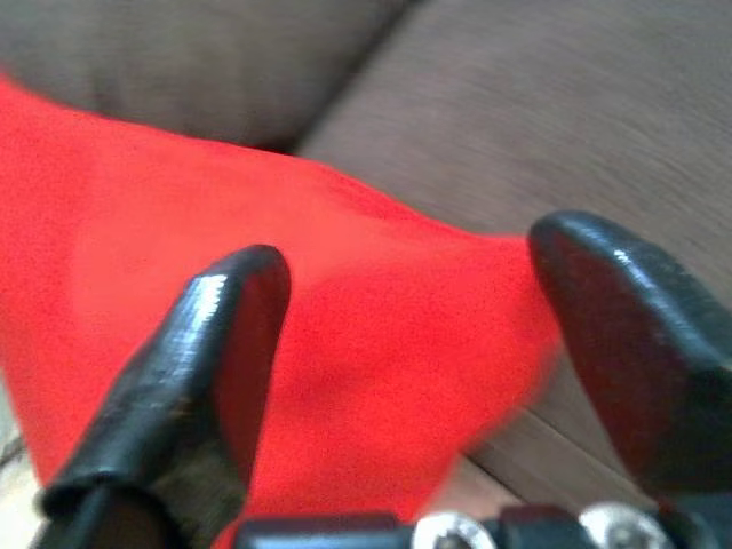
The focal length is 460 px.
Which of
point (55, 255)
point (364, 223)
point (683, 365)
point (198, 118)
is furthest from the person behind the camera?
point (198, 118)

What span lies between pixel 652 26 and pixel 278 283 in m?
0.192

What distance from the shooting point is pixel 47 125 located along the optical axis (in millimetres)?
189

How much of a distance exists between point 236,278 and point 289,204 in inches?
3.62

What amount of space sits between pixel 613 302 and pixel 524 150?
121mm

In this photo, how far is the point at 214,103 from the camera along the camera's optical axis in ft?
0.644

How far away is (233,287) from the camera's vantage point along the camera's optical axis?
0.073 m

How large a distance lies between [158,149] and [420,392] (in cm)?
13.9

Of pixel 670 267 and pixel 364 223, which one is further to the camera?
pixel 364 223

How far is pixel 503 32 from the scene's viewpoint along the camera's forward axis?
0.224 meters

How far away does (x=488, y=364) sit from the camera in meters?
0.117

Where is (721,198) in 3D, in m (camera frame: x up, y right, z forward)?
(0.021, 0.109, 0.141)

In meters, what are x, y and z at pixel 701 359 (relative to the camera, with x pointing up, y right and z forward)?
(-0.011, 0.042, 0.057)

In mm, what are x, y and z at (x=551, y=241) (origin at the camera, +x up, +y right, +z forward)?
(5, 38, 93)

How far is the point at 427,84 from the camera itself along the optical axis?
226mm

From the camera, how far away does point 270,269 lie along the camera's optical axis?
88 mm

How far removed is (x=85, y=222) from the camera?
17.5 centimetres

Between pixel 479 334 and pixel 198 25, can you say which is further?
pixel 198 25

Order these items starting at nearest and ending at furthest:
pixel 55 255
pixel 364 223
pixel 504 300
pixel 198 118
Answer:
pixel 504 300 → pixel 364 223 → pixel 55 255 → pixel 198 118

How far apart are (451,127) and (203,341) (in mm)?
169

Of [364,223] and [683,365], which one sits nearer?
[683,365]

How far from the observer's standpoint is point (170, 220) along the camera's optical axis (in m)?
0.171

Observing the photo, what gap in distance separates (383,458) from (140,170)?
0.457 ft
